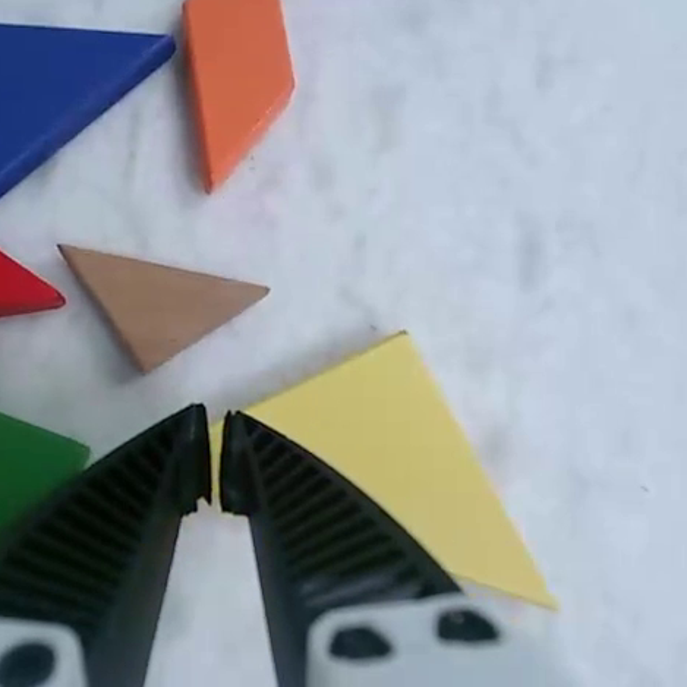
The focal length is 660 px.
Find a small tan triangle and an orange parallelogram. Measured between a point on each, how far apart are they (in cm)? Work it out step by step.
Small tan triangle: at (161, 298), depth ≈ 15.0 cm
Orange parallelogram: at (235, 81), depth ≈ 15.8 cm
Gap in the image plane ≈ 5.5 cm
Depth gap = 15.8 − 15.0 = 0.8 cm
Distance = √(gap in the image plane² + depth gap²) = √(5.5² + 0.8²) = 5.6 cm
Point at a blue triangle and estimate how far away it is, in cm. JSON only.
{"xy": [44, 101], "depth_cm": 15.3}
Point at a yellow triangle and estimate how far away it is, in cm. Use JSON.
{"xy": [388, 451], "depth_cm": 15.0}
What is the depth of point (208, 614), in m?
0.140
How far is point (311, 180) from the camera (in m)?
0.164
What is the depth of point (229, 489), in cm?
11.7
